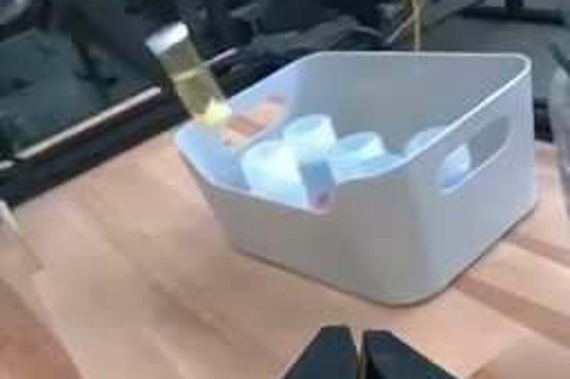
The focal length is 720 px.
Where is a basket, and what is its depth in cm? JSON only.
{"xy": [401, 183], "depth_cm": 34.1}
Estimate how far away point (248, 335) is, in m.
0.40
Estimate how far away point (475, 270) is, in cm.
38.4
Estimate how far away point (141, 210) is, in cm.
59.5
